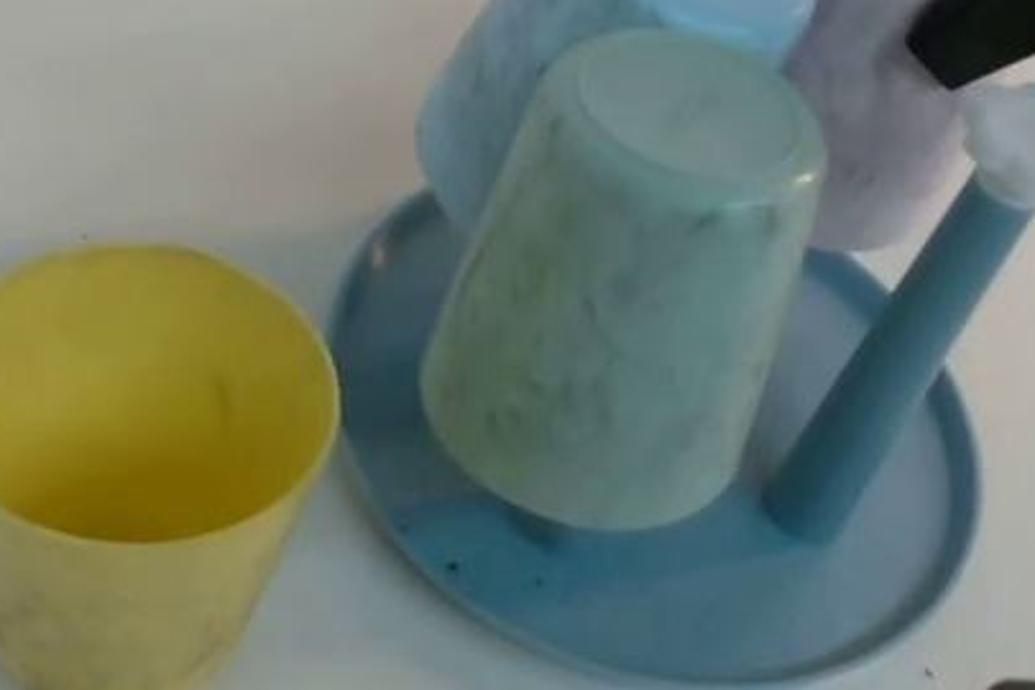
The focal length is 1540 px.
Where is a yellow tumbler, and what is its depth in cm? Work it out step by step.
Location: (129, 399)
Endpoints: (91, 248), (205, 678)
Size in pixels = √((205 − 91)² + (678 − 248)²) = 445 px
Actual size ≈ 10.2 cm
Distance from the camera = focal length × actual size ÷ size in pixels = 1540 × 10.2 ÷ 445 = 35.3 cm
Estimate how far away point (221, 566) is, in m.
0.309
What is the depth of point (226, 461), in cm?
36.1
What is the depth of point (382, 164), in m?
0.508
